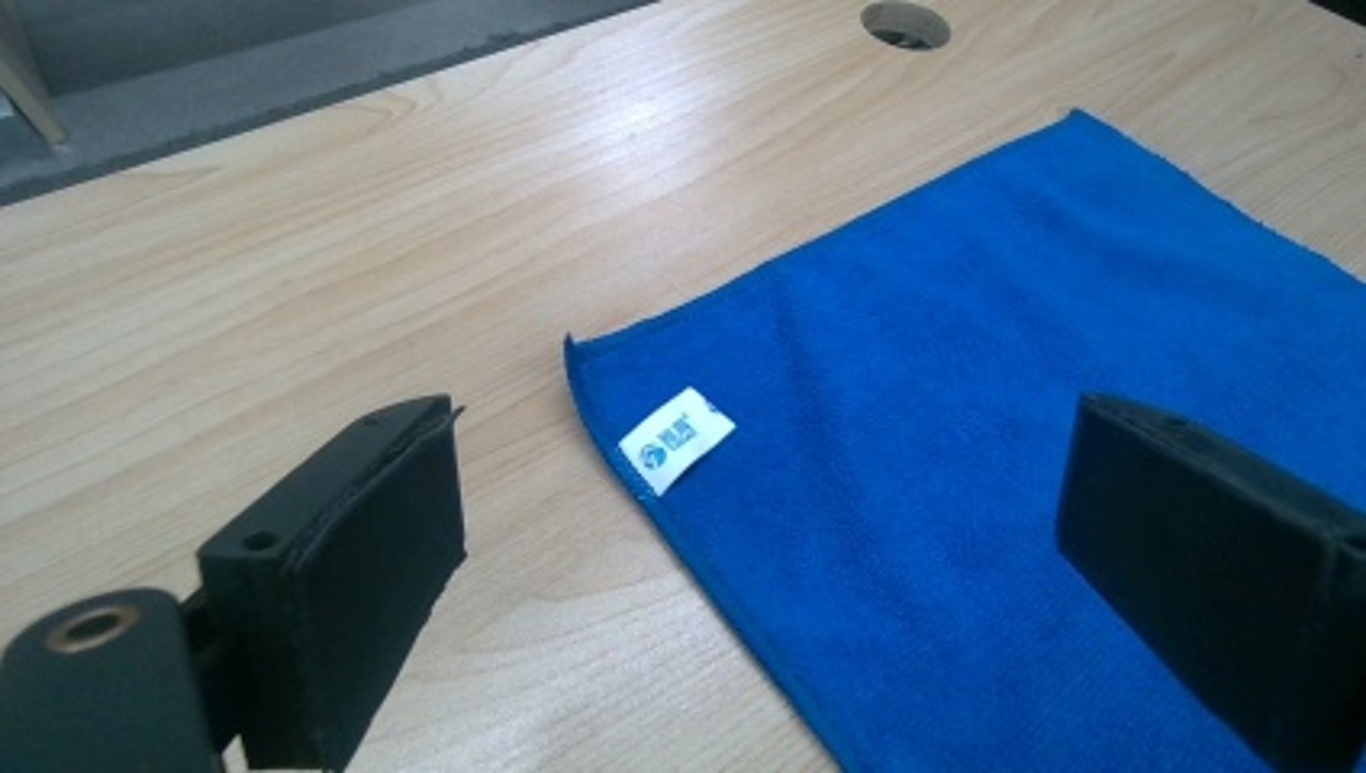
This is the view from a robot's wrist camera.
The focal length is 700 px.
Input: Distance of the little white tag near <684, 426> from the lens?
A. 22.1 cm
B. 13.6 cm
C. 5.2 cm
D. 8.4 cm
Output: A
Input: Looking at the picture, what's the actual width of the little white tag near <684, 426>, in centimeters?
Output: 2.0 cm.
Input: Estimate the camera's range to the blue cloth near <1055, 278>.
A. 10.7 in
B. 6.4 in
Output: A
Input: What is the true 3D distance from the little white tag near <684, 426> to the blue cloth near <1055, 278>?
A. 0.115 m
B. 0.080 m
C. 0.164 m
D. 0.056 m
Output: C
